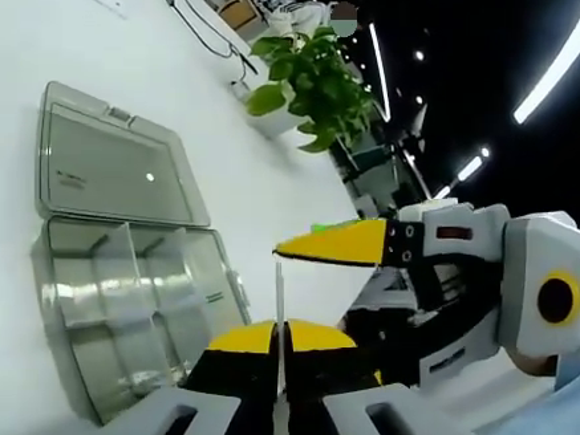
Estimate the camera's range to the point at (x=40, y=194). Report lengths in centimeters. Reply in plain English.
The estimated depth of the point at (x=40, y=194) from the camera is 11.0 cm.
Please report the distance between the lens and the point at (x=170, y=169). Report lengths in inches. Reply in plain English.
Seen from the camera, the point at (x=170, y=169) lies at a depth of 10.1 in.
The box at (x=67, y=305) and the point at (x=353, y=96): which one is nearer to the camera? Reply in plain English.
Looking at the box at (x=67, y=305) and the point at (x=353, y=96), the camera sits closer to the box at (x=67, y=305).
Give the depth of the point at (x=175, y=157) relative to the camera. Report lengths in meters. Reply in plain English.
The distance between the lens and the point at (x=175, y=157) is 0.269 m.
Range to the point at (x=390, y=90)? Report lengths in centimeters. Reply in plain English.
The estimated depth of the point at (x=390, y=90) from the camera is 483.1 cm.
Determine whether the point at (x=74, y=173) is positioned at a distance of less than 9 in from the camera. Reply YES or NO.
YES
